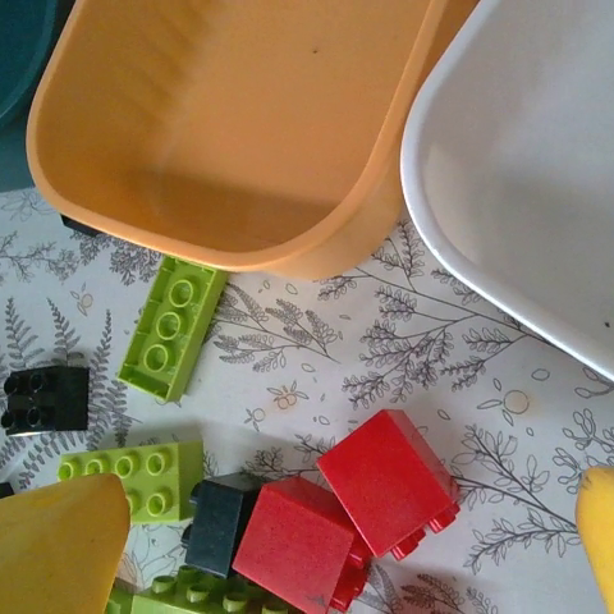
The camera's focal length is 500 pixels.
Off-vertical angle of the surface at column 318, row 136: 89 deg
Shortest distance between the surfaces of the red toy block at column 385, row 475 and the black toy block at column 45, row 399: 13.5 cm
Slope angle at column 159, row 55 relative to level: 84 deg
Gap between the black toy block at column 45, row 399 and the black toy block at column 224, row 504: 8.7 cm
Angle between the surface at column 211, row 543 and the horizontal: 0 deg
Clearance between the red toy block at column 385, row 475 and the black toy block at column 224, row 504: 2.9 cm
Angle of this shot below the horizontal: 65 deg
